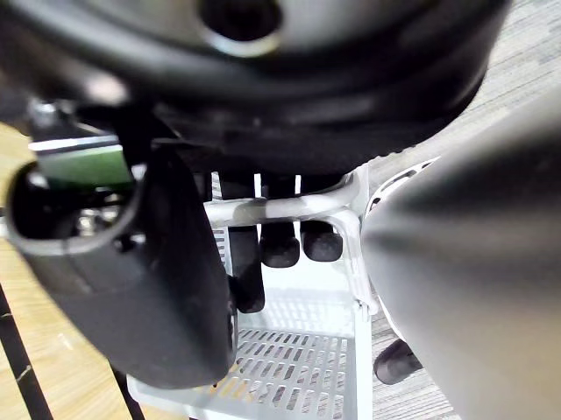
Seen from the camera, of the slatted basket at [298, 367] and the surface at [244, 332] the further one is the surface at [244, 332].
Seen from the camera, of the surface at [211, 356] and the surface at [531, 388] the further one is the surface at [211, 356].
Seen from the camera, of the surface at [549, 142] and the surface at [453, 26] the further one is the surface at [549, 142].
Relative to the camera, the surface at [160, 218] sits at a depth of 5.8 centimeters.
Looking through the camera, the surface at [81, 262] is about 5.1 centimeters away.
